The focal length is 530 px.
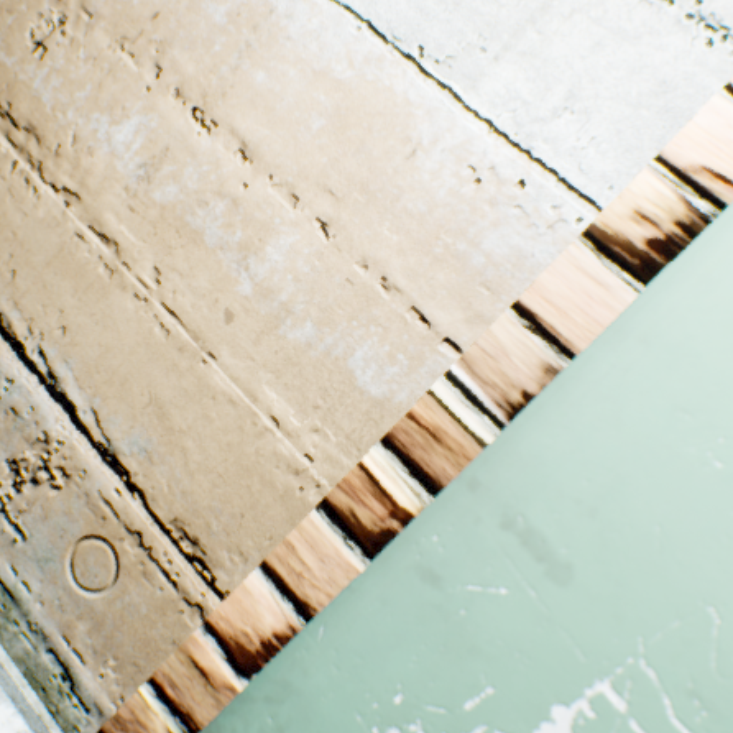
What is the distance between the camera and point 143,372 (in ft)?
3.41

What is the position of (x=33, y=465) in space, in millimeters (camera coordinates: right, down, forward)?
(-708, 210, 1078)

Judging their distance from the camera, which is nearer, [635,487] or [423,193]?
[635,487]

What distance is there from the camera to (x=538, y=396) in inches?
23.6

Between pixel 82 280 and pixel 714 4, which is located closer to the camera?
pixel 714 4

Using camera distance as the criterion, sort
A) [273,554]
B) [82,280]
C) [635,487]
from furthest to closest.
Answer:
[82,280], [273,554], [635,487]

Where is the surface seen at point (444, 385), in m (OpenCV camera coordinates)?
(0.09, 0.02, 0.65)

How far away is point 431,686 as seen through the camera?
592mm

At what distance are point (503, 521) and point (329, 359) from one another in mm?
482

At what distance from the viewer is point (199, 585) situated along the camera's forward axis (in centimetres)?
102

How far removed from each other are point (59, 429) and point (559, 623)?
3.24 ft

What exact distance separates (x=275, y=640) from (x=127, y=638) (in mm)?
548

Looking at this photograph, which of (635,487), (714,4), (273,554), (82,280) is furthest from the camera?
(82,280)

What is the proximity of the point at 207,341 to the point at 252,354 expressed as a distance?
98mm

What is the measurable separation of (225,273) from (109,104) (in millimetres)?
467

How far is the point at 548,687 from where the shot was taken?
1.84 ft

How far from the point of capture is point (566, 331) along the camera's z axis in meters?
0.62

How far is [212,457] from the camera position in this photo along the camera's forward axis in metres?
1.02

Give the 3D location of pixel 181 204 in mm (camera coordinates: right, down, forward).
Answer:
(-379, -331, 1030)

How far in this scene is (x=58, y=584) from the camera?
1.07 m

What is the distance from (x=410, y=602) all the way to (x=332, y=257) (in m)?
0.61

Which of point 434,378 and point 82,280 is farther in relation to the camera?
point 82,280

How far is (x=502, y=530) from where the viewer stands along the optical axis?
0.59 metres
